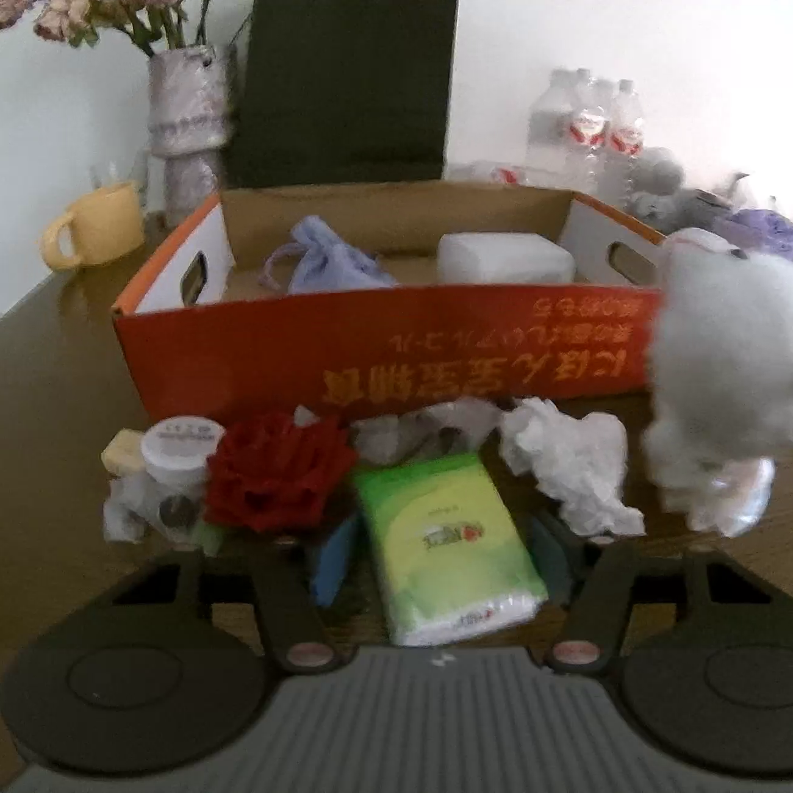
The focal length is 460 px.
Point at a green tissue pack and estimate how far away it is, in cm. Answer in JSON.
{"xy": [455, 571], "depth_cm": 12.9}
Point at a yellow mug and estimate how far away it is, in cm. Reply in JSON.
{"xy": [104, 224], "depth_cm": 36.4}
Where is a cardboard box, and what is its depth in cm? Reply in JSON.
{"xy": [219, 345], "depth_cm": 16.8}
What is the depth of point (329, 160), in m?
0.488
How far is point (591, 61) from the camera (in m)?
0.515
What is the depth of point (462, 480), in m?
0.157
